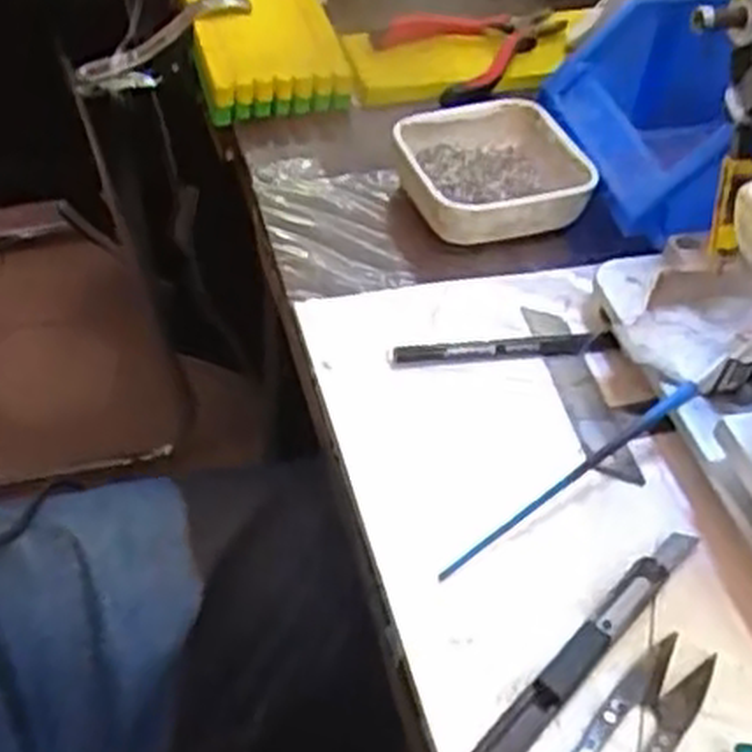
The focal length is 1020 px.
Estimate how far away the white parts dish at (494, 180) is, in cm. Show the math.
Edges: (403, 190), (588, 158)
Physical size ≈ 9.4 cm
Size in the image = √((588 − 403)² + (190 − 158)²) = 188 px
Depth = focal length × physical size ÷ size in the image = 1020 × 9.4 ÷ 188 = 51.0 cm
